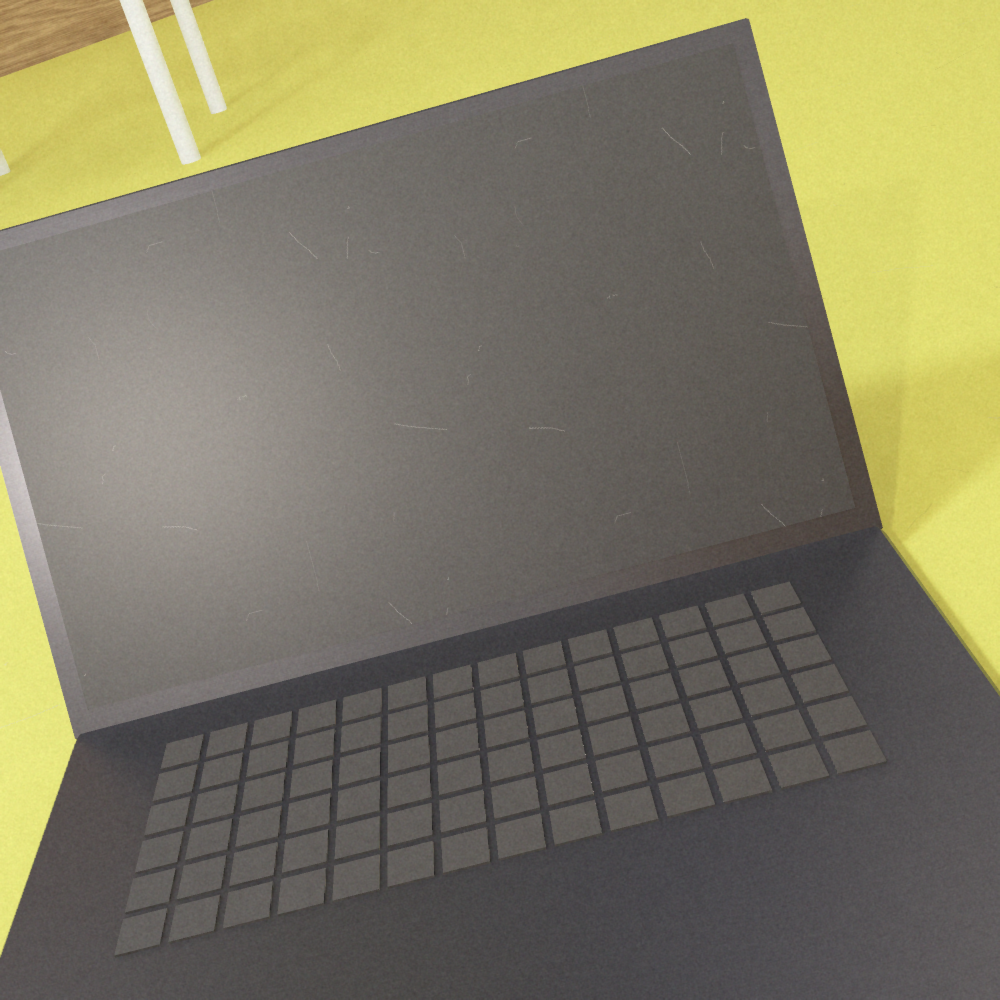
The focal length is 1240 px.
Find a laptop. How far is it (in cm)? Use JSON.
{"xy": [482, 577], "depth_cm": 52.7}
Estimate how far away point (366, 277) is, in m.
0.526
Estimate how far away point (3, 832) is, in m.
0.510
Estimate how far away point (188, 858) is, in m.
0.447
